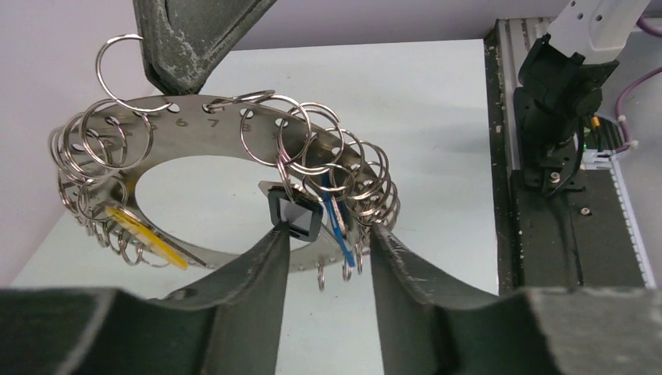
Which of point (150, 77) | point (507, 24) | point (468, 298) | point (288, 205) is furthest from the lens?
point (507, 24)

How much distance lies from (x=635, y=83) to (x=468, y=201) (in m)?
0.338

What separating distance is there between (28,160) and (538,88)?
757 mm

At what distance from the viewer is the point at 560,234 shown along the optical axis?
0.402 metres

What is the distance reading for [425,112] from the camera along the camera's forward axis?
56.7 cm

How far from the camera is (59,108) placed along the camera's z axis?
57.8 centimetres

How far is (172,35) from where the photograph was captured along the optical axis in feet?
0.329

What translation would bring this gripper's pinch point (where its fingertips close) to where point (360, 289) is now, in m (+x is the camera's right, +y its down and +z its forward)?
(0.035, 0.106, 0.266)

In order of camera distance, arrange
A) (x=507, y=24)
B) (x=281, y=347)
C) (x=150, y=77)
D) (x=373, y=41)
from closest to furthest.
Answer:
(x=150, y=77), (x=281, y=347), (x=507, y=24), (x=373, y=41)

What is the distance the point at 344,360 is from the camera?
0.373 m

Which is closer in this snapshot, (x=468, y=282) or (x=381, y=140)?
(x=468, y=282)

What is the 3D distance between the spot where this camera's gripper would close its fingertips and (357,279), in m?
0.292

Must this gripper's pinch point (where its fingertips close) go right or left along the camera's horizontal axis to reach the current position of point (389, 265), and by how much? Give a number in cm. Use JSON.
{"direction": "right", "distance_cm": 1.8}

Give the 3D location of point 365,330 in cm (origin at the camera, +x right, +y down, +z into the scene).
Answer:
(3.7, 16.4, 38.7)

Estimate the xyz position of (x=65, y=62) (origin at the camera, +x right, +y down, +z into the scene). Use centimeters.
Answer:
(-46.9, -22.1, 58.3)

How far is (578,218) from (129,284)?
607mm

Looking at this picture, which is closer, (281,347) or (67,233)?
(281,347)

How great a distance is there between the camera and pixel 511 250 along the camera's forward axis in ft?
1.348

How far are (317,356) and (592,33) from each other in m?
0.450

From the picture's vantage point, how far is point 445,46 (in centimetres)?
65.9

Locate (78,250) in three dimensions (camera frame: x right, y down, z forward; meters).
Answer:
(-0.409, 0.100, 0.533)

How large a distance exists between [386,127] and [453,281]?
498mm

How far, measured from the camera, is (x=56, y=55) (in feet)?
1.862

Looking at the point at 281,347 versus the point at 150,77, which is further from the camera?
the point at 281,347

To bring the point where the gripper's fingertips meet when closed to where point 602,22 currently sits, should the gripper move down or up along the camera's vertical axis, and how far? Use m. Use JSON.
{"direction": "up", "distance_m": 0.183}

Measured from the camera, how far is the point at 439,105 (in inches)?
22.48

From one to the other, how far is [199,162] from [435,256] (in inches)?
16.83
